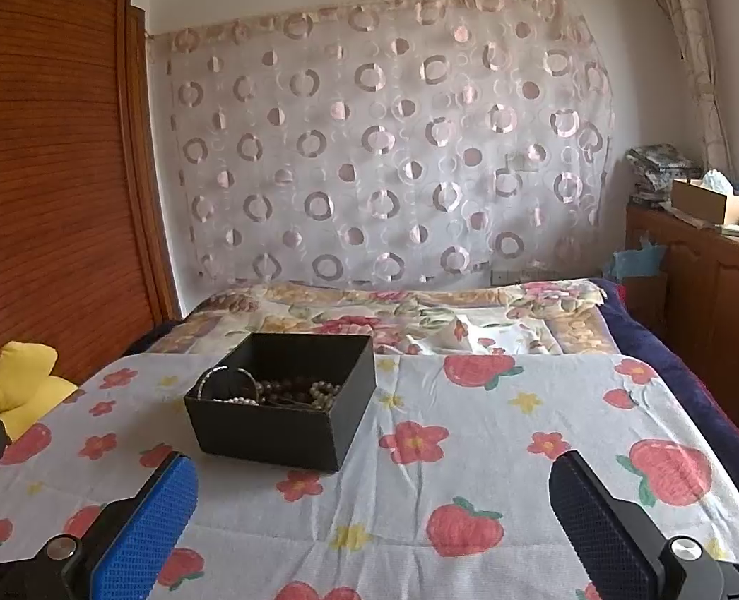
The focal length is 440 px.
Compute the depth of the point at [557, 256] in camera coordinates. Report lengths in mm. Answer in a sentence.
Relative to the camera, the point at [557, 256] sits at a depth of 2069 millimetres.
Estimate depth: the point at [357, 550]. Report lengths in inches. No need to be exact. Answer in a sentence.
The point at [357, 550] lies at roughly 9 inches from the camera.
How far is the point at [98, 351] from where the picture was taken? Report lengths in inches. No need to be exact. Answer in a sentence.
Measured from the camera, the point at [98, 351] is 42 inches away.
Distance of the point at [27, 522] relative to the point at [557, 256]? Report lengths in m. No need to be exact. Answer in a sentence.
The segment joining the point at [557, 256] and the point at [27, 522] has a length of 2.25 metres.
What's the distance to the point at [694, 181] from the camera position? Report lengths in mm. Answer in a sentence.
Measured from the camera, the point at [694, 181] is 1425 millimetres away.
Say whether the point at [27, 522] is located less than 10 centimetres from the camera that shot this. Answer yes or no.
no
